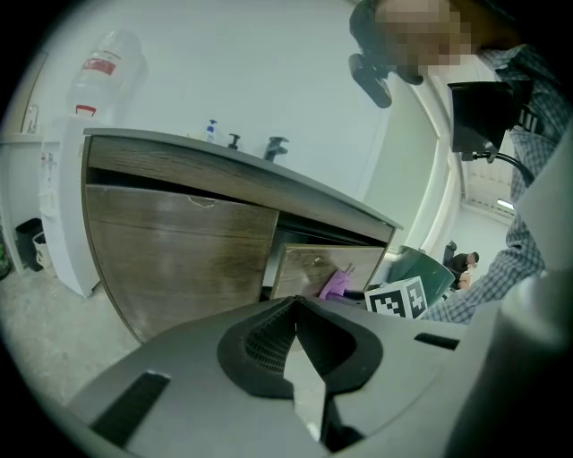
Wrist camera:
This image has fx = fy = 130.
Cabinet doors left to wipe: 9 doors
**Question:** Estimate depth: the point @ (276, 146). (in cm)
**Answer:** about 49.5 centimetres

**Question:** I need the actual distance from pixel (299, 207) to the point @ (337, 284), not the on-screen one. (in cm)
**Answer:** about 20.2 centimetres

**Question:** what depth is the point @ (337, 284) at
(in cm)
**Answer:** about 29.8 centimetres

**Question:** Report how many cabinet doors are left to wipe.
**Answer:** There are 9 doors left to wipe.

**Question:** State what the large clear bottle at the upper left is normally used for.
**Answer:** It is normally used to hold drinking water for a dispenser.

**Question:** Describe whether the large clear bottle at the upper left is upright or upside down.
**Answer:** The bottle is upside down on top of the dispenser.

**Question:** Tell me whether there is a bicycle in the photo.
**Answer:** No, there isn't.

